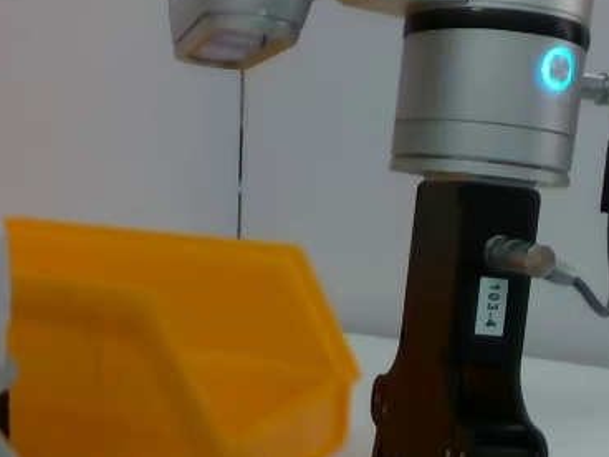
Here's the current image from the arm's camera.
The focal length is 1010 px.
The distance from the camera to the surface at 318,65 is 0.85m.
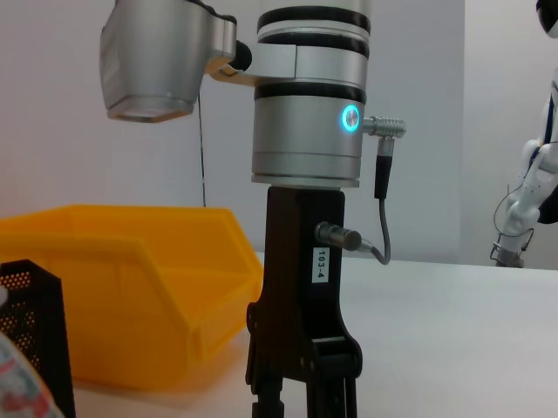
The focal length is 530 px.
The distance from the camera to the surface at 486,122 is 2.23m.
